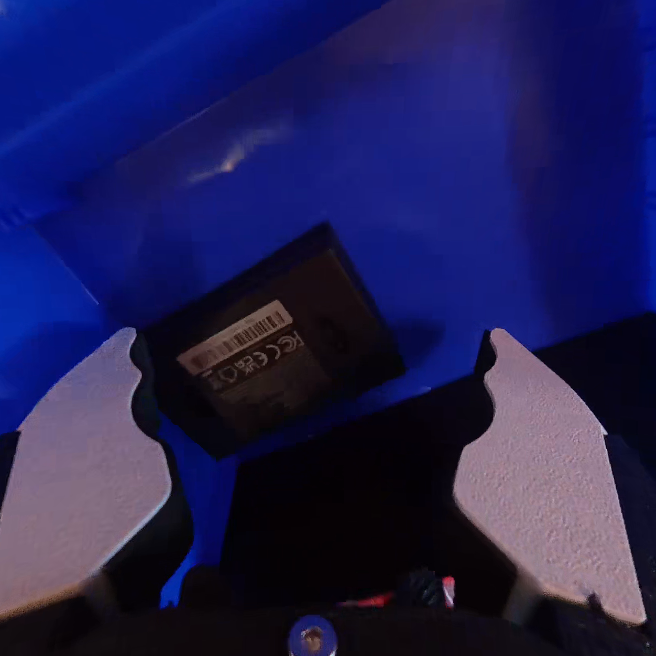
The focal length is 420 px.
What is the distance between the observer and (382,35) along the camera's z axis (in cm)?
11.7

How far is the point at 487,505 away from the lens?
0.228 ft

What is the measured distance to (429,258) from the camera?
0.489ft

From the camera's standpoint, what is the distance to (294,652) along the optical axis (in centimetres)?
4.7

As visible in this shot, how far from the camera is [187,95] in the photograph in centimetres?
9.5

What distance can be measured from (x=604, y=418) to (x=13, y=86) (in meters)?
0.163

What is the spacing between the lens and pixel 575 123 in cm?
13.1

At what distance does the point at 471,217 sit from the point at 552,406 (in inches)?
2.88

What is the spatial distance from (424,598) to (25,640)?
0.052m

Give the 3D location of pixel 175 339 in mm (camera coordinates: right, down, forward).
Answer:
(-50, 4, 137)

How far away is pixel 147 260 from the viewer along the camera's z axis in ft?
0.465

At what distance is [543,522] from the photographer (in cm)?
6.7

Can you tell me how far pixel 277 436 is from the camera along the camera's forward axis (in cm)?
17.8

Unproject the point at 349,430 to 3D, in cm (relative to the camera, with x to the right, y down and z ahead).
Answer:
(0.9, 4.4, 17.5)

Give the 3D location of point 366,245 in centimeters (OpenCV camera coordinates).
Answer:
(1.3, -2.7, 14.5)

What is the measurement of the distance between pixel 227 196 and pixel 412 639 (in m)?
0.123
